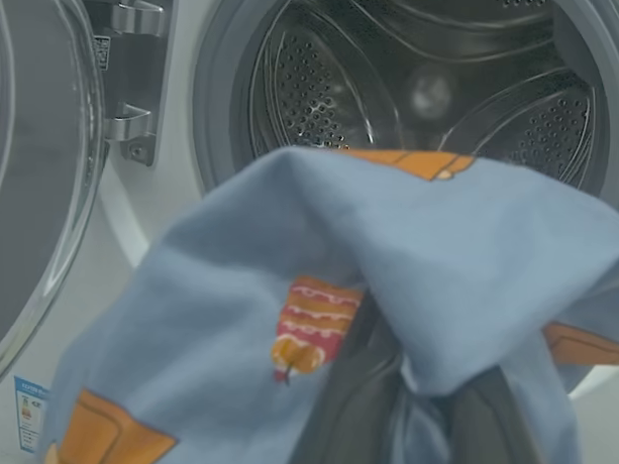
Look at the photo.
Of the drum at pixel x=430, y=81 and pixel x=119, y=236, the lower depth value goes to pixel x=119, y=236.
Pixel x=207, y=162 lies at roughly 39cm from the camera.
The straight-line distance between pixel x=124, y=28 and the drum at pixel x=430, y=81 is 38cm.
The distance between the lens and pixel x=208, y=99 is 38cm.
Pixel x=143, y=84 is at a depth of 37cm.
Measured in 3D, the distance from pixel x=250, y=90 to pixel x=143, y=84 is 7cm.
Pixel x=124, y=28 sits 35cm from the camera.
